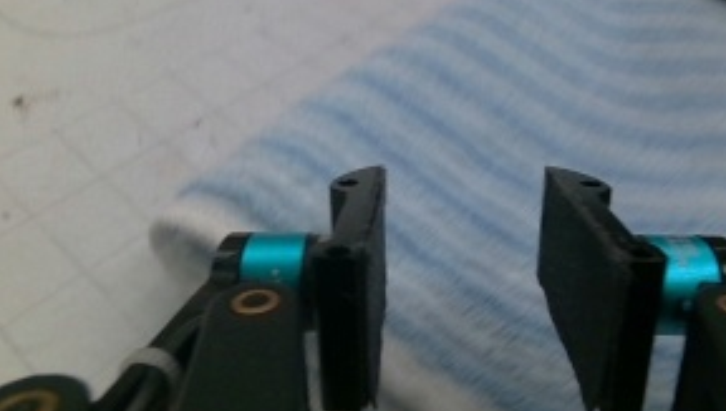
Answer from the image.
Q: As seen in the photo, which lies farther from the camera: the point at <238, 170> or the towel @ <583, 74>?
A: The towel @ <583, 74> is further.
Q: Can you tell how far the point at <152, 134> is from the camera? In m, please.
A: Depth: 0.169 m.
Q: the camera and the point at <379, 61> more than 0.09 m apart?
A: yes
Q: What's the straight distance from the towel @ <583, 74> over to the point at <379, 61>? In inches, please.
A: Looks like 3.1 in.
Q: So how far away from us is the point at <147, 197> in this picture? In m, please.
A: I'd estimate 0.155 m.
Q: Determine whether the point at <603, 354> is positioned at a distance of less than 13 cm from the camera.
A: yes
